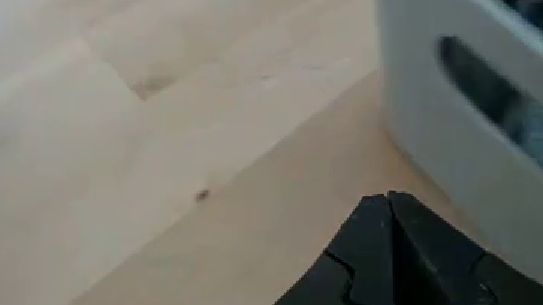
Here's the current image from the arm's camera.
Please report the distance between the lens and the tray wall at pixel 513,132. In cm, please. Maybe 10.3 centimeters.
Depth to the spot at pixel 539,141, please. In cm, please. Maybe 9.6 centimeters.
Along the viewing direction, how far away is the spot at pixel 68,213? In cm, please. That's 16.3 centimeters.
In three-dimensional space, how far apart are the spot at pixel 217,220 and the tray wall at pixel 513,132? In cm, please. Estimated: 9.1 centimeters.
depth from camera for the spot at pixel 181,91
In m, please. Depth: 0.183 meters.
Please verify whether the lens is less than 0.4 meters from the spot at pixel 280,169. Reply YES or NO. YES
